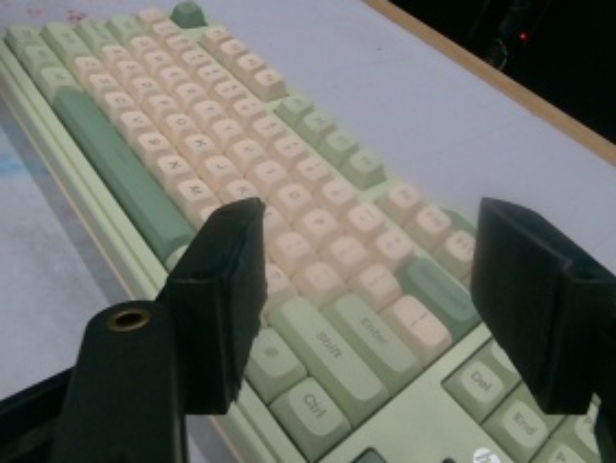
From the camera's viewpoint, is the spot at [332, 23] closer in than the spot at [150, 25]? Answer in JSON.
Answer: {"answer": false}
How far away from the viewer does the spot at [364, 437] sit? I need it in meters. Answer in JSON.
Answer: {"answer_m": 0.157}
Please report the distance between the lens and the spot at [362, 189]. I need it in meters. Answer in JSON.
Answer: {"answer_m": 0.240}
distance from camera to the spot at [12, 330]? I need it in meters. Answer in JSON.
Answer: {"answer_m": 0.181}
